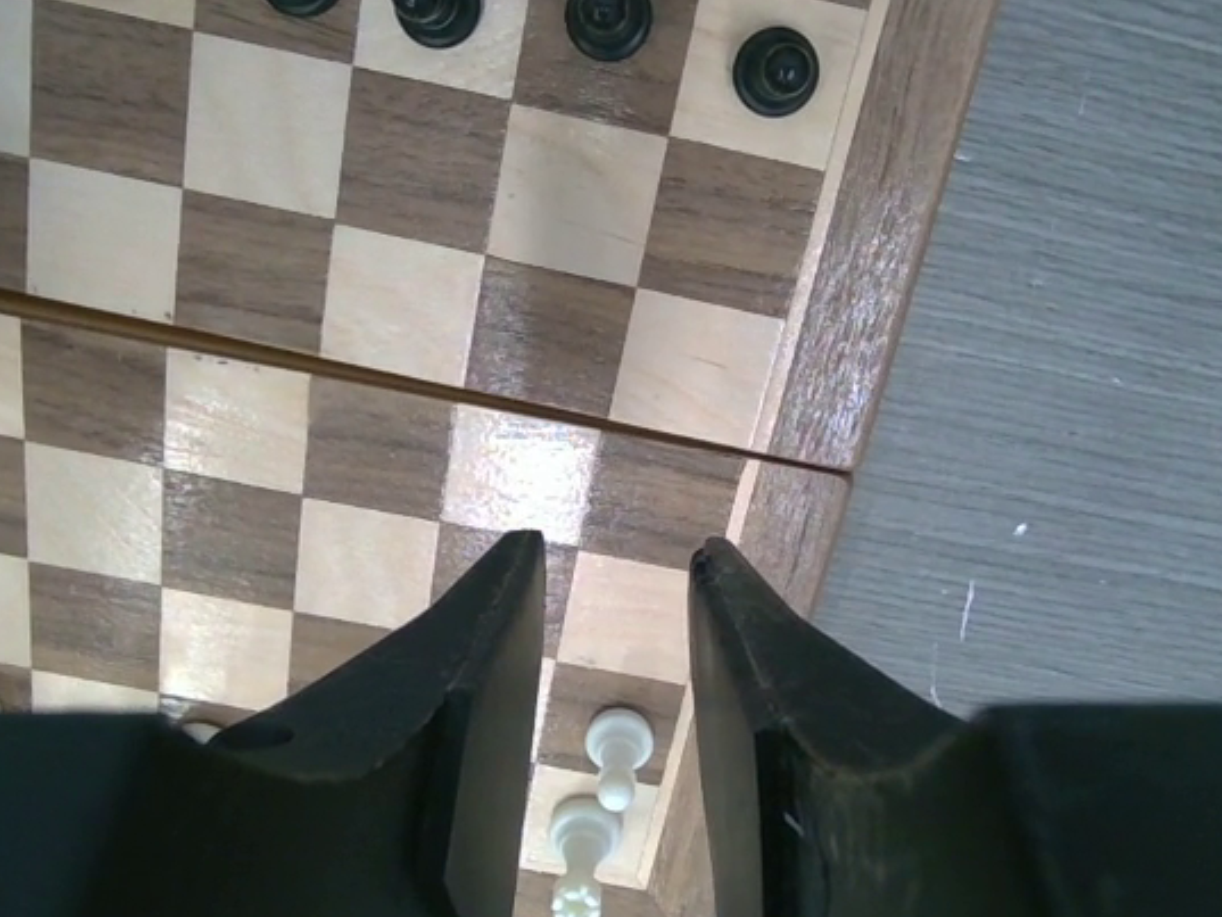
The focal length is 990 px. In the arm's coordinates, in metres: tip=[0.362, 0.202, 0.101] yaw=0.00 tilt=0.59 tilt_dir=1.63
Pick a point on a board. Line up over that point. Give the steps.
Board: at (510, 219)
Where the gripper would land: (623, 440)
Error right in the picture ~ -0.022 m
Error up in the picture ~ 0.046 m
Picture right, in the arm's axes = (cos(yaw), sin(yaw)) = (cos(0.00), sin(0.00)) = (1.000, 0.000)
Picture up, in the arm's axes = (-sin(yaw), cos(yaw)) = (0.000, 1.000)
Move = error right * picture right + error up * picture up = -0.022 * (1.000, 0.000) + 0.046 * (0.000, 1.000) = (-0.022, 0.046) m
Target = tip + move = (0.362, 0.202) + (-0.022, 0.046) = (0.340, 0.248) m
Distance to move = sqrt((-0.022)**2 + 0.046**2) = 0.051 m
Lined up to begin with (within 0.02 m)? 0.051 >= 0.02, so no
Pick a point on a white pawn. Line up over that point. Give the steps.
White pawn: at (617, 731)
Where the gripper would land: (623, 440)
Error right in the picture ~ -0.001 m
Error up in the picture ~ -0.071 m
Picture right, in the arm's axes = (cos(yaw), sin(yaw)) = (cos(0.00), sin(0.00)) = (1.000, 0.000)
Picture up, in the arm's axes = (-sin(yaw), cos(yaw)) = (0.000, 1.000)
Move = error right * picture right + error up * picture up = -0.001 * (1.000, 0.000) + (-0.071) * (0.000, 1.000) = (-0.001, -0.071) m
Target = tip + move = (0.362, 0.202) + (-0.001, -0.071) = (0.361, 0.131) m
Distance to move = sqrt((-0.001)**2 + (-0.071)**2) = 0.071 m
Lined up to begin with (within 0.02 m)? 0.071 >= 0.02, so no
